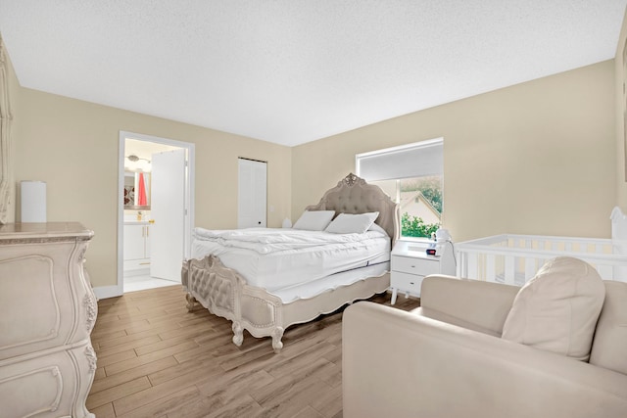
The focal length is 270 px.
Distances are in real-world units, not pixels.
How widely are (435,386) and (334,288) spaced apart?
1893 mm

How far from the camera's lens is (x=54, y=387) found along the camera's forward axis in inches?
48.5

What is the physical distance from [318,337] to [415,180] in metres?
2.65

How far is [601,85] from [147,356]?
15.1ft

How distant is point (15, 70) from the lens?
9.09ft

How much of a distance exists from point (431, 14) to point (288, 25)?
104 centimetres

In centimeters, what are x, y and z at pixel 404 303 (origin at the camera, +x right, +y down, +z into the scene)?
(108, 113, 325)

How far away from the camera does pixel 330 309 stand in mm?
2678

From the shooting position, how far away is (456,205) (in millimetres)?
3475

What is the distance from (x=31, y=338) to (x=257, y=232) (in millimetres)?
2055

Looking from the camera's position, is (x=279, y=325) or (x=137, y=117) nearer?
(x=279, y=325)

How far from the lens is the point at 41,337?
3.99 feet

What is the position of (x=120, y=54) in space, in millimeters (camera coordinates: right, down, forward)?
(-1724, -1379, 2436)

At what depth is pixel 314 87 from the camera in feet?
10.1

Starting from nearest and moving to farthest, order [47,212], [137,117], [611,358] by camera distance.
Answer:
[611,358], [47,212], [137,117]

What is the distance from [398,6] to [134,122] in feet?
12.1

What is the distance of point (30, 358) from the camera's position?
3.91ft

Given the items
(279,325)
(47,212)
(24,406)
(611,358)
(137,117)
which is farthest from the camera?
(137,117)

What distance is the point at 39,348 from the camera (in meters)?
1.21

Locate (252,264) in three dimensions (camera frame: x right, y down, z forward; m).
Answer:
(-0.50, 0.46, 2.24)

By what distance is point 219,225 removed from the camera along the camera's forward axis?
4715mm

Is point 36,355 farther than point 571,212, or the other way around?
point 571,212

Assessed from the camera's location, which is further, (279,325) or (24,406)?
(279,325)
